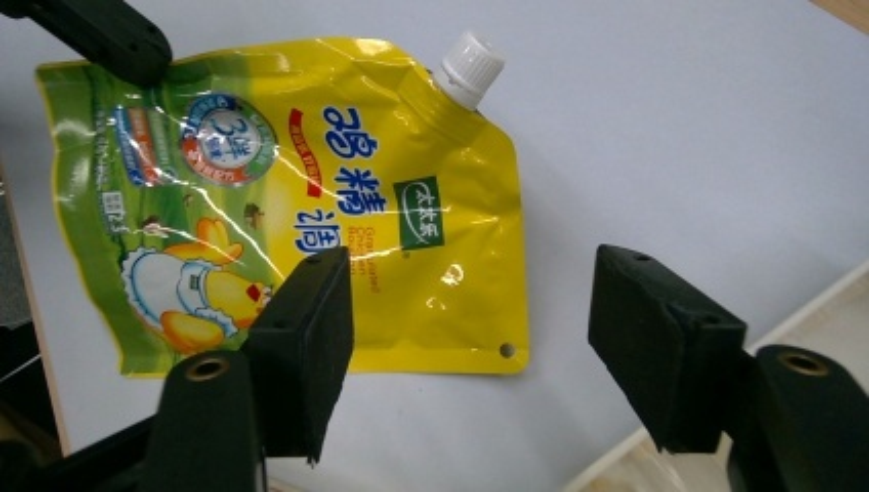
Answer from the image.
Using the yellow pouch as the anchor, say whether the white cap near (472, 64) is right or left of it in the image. right
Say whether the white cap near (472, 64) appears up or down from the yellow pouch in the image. up
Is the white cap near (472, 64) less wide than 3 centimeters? yes
